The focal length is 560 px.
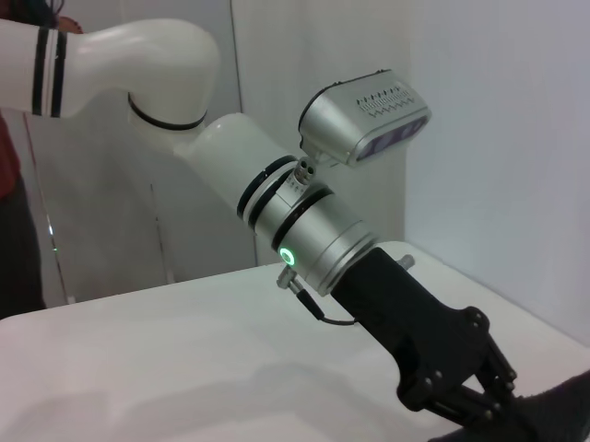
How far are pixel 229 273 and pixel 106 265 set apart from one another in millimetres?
1259

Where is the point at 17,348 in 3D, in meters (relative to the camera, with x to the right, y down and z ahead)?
(-0.311, 0.138, 0.619)

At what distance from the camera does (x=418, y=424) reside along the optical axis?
480 mm

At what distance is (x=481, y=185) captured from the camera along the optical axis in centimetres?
68.6

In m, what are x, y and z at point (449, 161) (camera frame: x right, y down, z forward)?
(0.194, -0.080, 0.734)

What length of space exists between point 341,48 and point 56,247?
1145mm

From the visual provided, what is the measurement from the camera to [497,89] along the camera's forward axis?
2.078ft

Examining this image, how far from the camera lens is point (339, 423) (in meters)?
0.48

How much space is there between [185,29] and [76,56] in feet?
0.23

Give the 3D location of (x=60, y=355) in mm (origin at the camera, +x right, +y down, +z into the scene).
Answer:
(-257, 142, 602)

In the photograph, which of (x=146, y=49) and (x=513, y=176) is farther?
(x=513, y=176)

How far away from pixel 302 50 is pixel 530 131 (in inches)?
35.77

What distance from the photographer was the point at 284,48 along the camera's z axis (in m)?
1.51

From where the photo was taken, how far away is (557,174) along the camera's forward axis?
57.7cm

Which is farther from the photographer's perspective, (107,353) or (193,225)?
(193,225)

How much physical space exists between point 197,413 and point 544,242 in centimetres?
40.0

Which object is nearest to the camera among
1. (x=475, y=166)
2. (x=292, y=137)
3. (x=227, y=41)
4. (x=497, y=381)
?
(x=497, y=381)

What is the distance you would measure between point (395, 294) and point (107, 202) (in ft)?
5.33

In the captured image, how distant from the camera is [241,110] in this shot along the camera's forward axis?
6.324 ft

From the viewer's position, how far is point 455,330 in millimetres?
341

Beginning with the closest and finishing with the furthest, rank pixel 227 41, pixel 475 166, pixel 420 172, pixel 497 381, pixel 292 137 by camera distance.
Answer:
pixel 497 381 → pixel 475 166 → pixel 420 172 → pixel 292 137 → pixel 227 41

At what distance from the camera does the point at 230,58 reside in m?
1.83

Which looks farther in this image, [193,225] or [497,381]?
[193,225]
